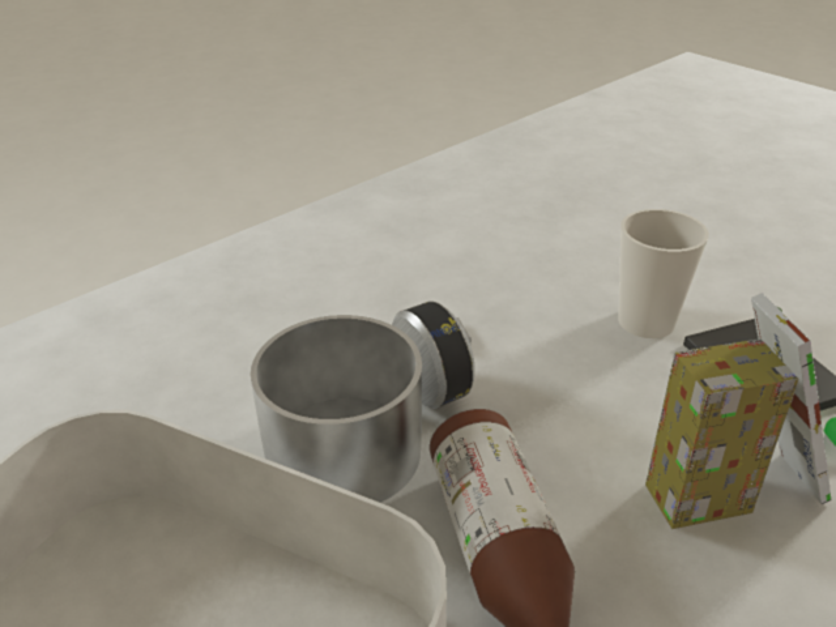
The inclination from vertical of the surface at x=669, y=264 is 7°.
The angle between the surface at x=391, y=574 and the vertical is 0°.
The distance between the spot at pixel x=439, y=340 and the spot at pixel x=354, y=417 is 11.6 cm.
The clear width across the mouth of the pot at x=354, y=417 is 11.5 cm.
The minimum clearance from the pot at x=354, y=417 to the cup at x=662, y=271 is 22.6 cm.
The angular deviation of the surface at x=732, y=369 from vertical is 90°.
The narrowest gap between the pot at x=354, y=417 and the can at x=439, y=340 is 1.6 cm.
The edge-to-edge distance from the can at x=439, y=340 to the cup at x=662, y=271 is 17.6 cm.
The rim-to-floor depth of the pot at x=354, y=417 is 8.2 cm.
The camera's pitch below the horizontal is 36°.
